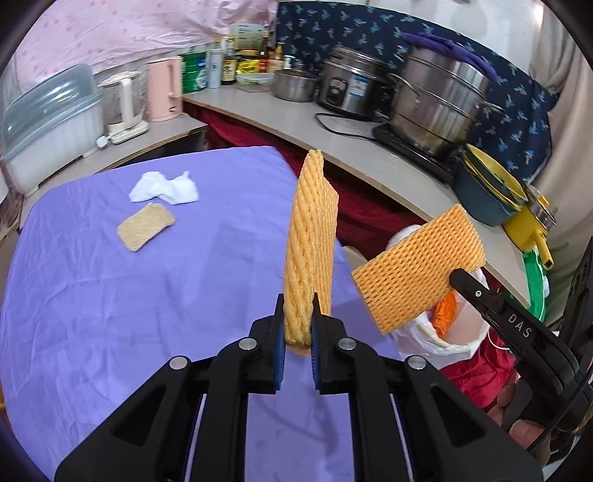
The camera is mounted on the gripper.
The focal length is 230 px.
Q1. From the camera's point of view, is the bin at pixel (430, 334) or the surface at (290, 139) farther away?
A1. The surface at (290, 139).

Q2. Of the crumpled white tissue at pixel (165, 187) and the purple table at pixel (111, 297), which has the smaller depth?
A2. The purple table.

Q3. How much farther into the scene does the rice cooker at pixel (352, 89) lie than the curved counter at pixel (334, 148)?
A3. 0.117 m.

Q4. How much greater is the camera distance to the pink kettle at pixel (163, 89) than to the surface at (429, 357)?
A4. 0.288 m.

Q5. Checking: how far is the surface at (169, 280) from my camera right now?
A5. 0.265 m.

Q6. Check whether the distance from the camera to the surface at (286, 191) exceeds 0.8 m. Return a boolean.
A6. False

